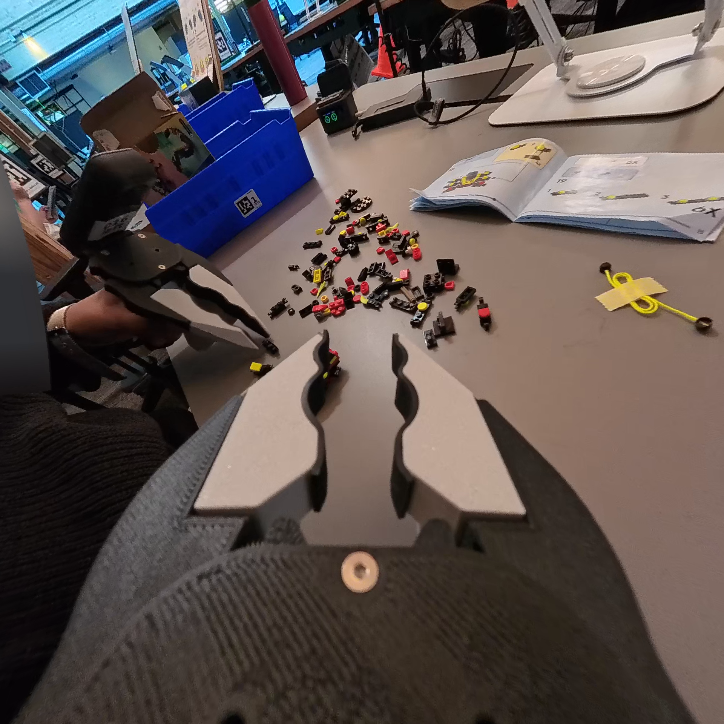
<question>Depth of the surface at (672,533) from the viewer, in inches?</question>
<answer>About 5.2 in.</answer>
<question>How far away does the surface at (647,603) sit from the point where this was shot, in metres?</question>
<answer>Maybe 0.123 m.</answer>
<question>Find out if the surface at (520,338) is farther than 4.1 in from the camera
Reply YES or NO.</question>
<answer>YES</answer>
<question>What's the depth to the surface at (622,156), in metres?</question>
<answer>Roughly 0.274 m.</answer>
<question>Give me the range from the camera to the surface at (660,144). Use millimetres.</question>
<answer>I'd estimate 269 mm.</answer>
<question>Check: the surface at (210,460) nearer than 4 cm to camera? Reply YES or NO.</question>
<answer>NO</answer>
